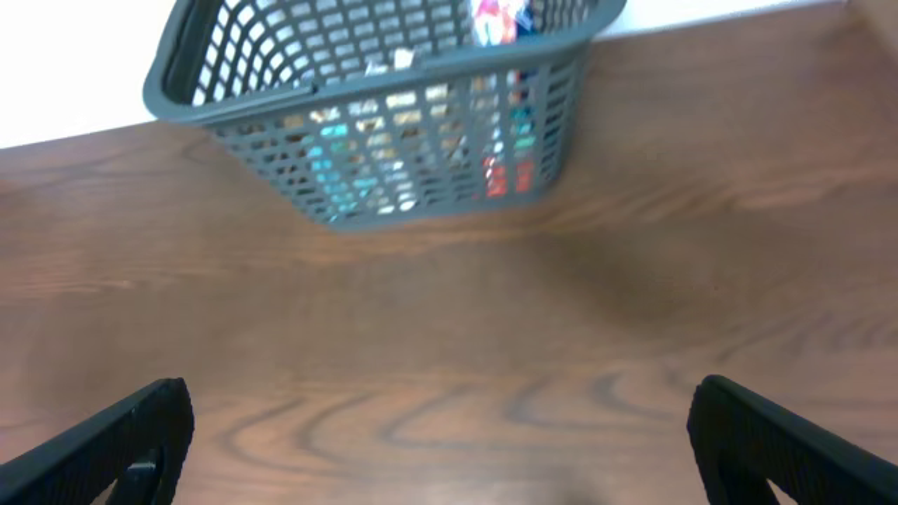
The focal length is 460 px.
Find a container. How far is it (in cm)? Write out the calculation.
Pixel: (380, 98)
Opposite edges: (155, 115), (573, 115)
Apparent size = 573 - 155 = 418 px
Actual size ≈ 39.1 cm
Depth = focal length · actual size / apparent size = 460 · 39.1 / 418 = 43.0 cm
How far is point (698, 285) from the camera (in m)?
0.514
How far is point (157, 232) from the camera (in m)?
0.708
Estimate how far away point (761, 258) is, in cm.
51.5
